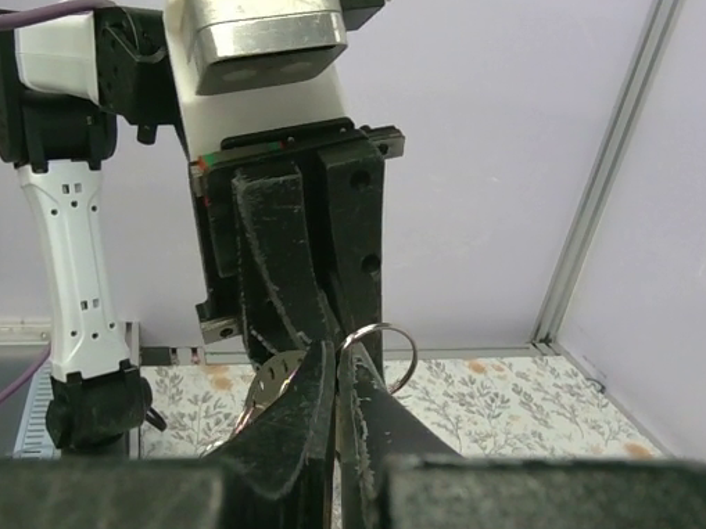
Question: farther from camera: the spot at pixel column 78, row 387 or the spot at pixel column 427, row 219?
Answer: the spot at pixel column 427, row 219

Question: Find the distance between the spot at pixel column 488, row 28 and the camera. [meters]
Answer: approximately 0.848 metres

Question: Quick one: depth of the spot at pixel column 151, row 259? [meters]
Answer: approximately 0.857 metres

